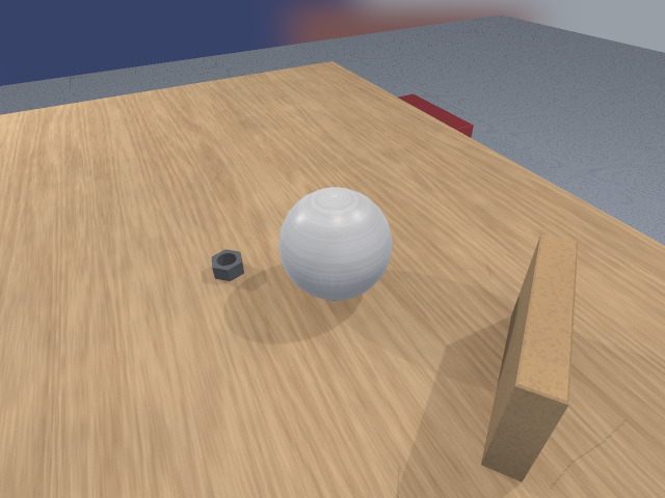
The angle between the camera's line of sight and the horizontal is 39 deg.
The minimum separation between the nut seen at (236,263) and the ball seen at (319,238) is 3 centimeters.
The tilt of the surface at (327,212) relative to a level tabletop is 22 deg.
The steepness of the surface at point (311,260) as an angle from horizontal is 70 deg.
